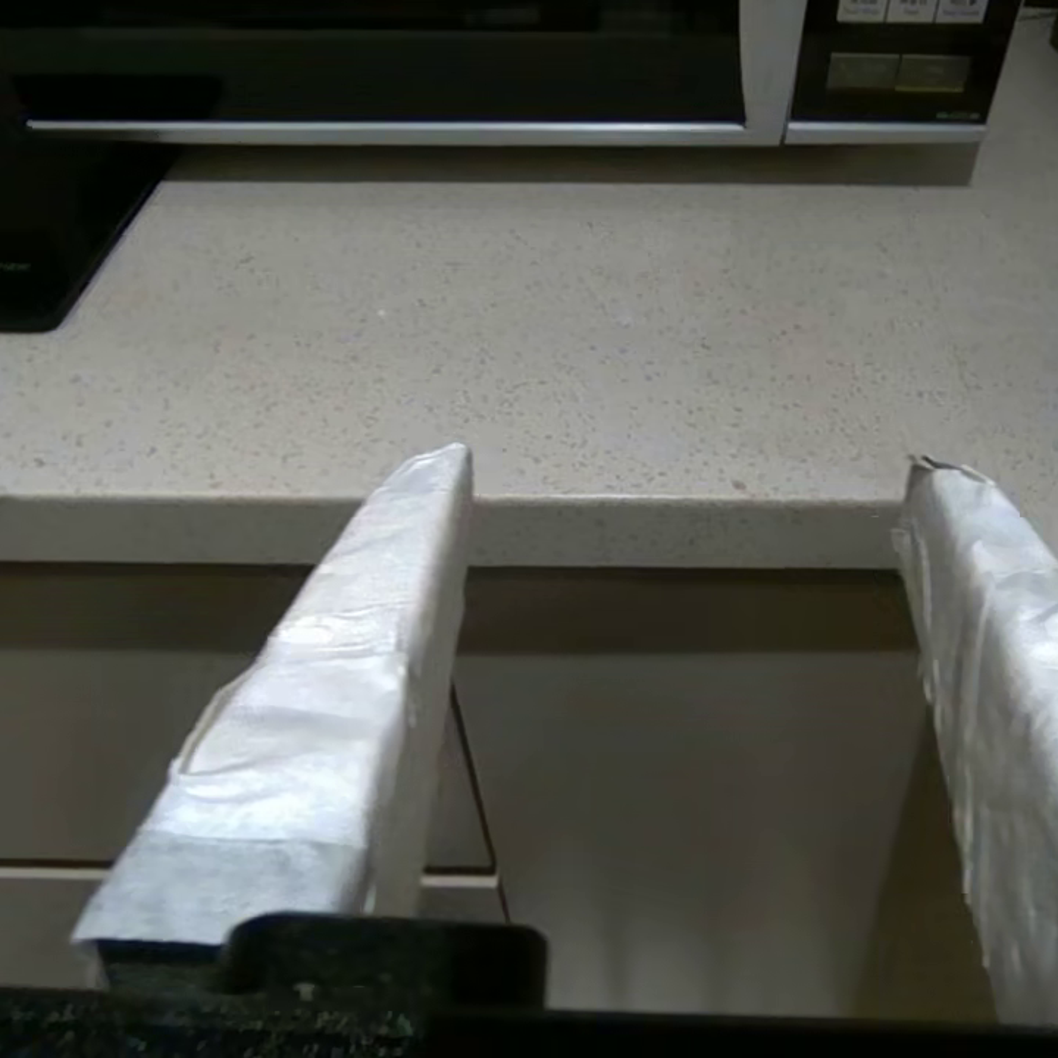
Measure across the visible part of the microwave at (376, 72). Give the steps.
True size ≈ 47.7 cm
Edge pixels: (6, 72), (999, 72)
Apparent size = 999 - 6 = 993 px
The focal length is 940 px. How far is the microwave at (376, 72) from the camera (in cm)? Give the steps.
Depth = focal length · true size / apparent size = 940 · 47.7 / 993 = 45.2 cm
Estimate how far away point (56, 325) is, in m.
0.42
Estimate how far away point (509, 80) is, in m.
0.45
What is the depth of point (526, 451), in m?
0.34
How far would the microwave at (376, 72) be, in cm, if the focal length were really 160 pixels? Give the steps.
Depth = focal length · true size / apparent size = 160 · 47.7 / 993 = 7.7 cm
